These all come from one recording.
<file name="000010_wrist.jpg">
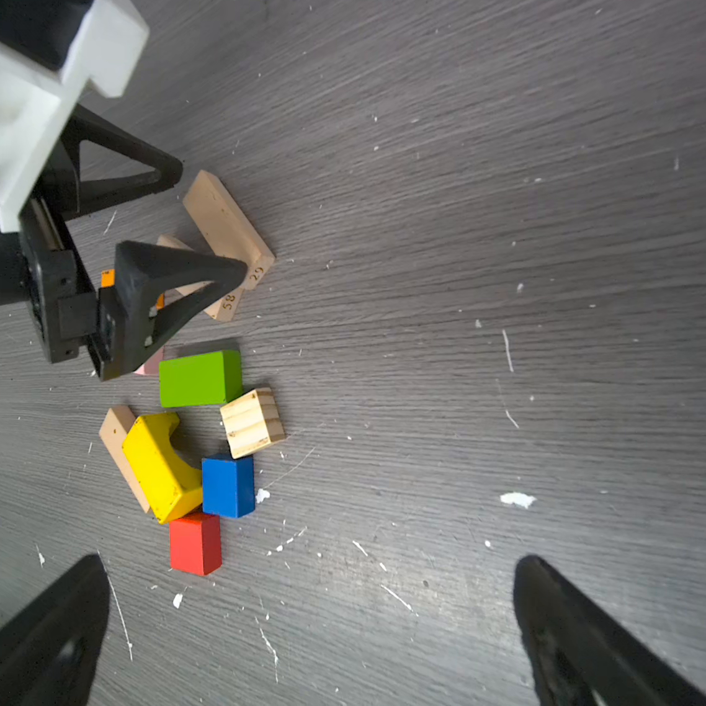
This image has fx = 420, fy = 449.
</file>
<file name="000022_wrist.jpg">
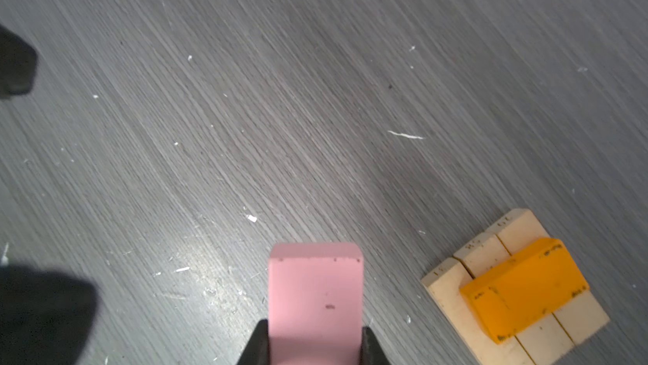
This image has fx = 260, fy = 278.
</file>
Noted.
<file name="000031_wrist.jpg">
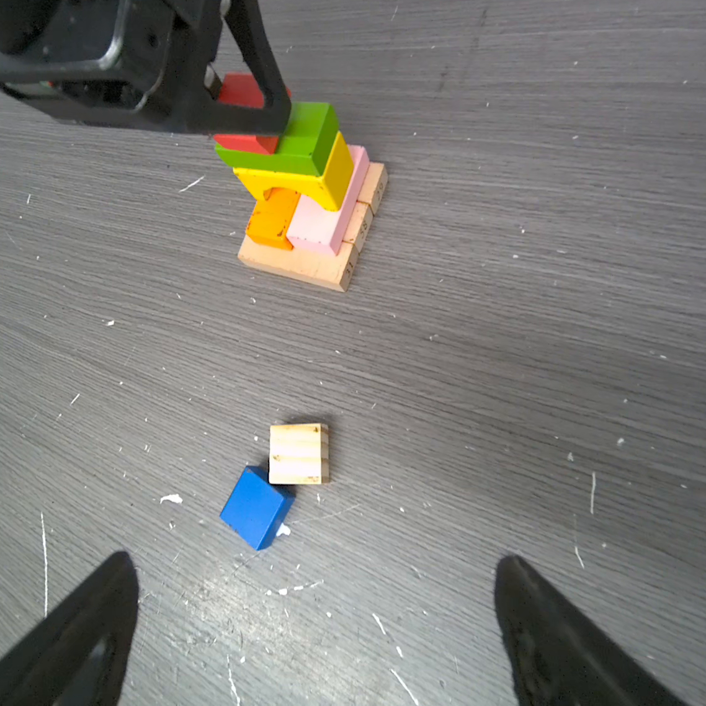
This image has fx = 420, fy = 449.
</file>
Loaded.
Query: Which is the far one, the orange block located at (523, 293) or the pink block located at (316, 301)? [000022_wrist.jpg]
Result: The orange block.
